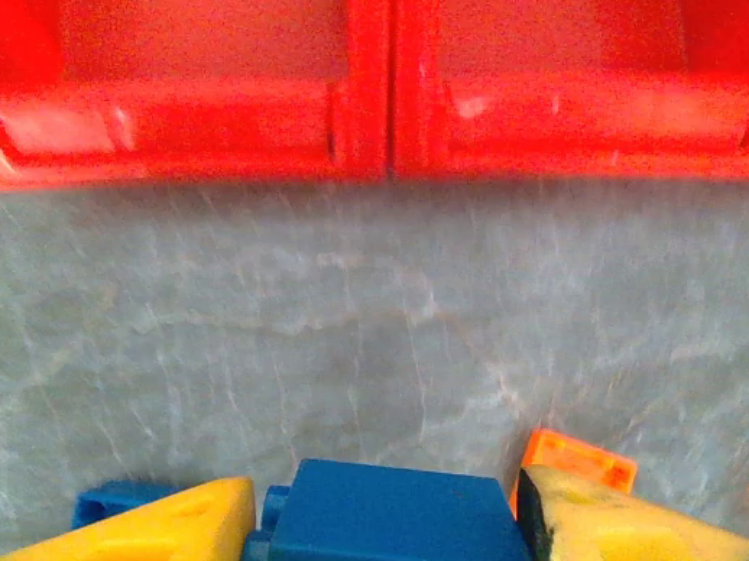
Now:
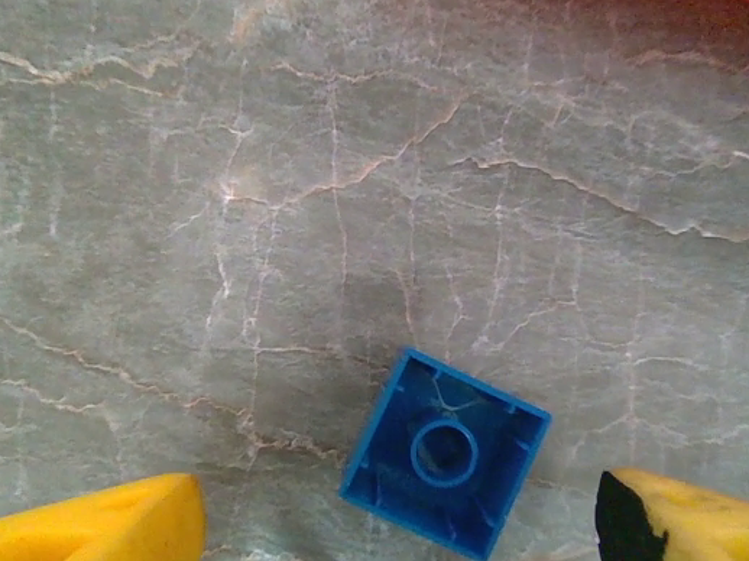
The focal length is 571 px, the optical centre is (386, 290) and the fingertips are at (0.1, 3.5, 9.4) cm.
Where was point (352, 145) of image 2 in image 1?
[42, 347]
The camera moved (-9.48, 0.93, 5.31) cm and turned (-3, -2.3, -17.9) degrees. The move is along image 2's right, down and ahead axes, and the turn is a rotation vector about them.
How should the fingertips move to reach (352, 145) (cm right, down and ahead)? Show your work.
Same point in image 1: (42, 347)
Lens distortion: small
Corrected for the turn = (42, 347) rotated by (3, 2.3, 17.9) degrees = (76, 214)
Disparity in x = 76 - 352 = -276 px
Pixels from centre = 76 - 386 = -310 px
Depth = (focal length * move right - pixels from centre * move ahead) / disparity = (571 * (-9.48) - (-310) * 5.31) / (-276) = (-5413.08 - (-1646.1)) / (-276) = -3766.98 / (-276) = 13.6 cm
Right of the camera = (x - centre x) * depth / focal length = (352 - 386) * 13.6 / 571 = -0.8 cm
Down from the camera = (y - centre y) * depth / focal length = (145 - 290) * 13.6 / 571 = -3.5 cm
From the fingertips = (right, down, depth) - fingertips = (-0.8, -3.5, 13.6) - (0.1, 3.5, 9.4) = (-0.9, -7.0, 4.2) cm
If I closed now, would that point be between the fingertips? no
